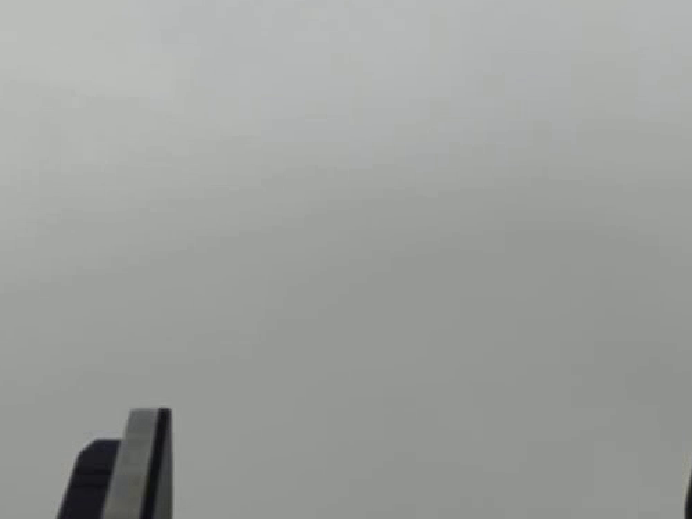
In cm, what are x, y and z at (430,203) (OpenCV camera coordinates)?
(2.1, -1.4, 25.9)

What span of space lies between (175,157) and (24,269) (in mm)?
51

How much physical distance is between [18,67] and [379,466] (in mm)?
146

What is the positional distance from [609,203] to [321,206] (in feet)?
0.246

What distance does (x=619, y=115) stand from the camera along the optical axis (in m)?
0.264

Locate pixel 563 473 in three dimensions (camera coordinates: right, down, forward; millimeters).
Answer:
(56, 57, 254)

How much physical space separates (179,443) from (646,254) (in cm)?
13.2

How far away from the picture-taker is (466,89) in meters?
0.262

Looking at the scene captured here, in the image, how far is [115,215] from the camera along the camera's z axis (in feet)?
0.831

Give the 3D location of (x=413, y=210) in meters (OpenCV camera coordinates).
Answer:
(0.017, -0.013, 0.258)

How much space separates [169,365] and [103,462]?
0.356 feet

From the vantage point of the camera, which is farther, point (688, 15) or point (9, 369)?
point (688, 15)

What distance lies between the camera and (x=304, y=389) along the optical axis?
252 mm

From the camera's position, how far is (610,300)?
259 mm

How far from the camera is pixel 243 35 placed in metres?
0.261

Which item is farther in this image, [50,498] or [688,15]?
[688,15]

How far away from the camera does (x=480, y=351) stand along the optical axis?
0.256 metres

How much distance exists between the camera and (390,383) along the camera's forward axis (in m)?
0.253

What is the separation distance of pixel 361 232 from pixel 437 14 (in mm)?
61

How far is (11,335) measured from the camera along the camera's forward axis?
0.815 ft
